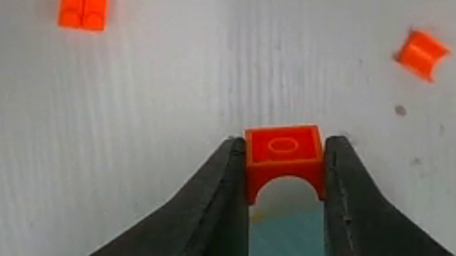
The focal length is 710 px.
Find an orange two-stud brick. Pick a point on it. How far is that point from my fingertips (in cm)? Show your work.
Where the fingertips would meet: at (288, 155), depth: about 14.9 cm
Orange two-stud brick: at (84, 0), depth: about 24.8 cm
Forward = object depth - fingertip depth = 24.8 - 14.9 = 9.9 cm
Right of the fingertips: about -7.5 cm
Down from the fingertips: about -4.1 cm
Distance = sqrt(forward^2 + right^2 + down^2) = sqrt(9.9^2 + (-7.5)^2 + (-4.1)^2) = 13.1 cm
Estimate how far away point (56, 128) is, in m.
0.259
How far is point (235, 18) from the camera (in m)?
0.276
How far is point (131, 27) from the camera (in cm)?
26.4
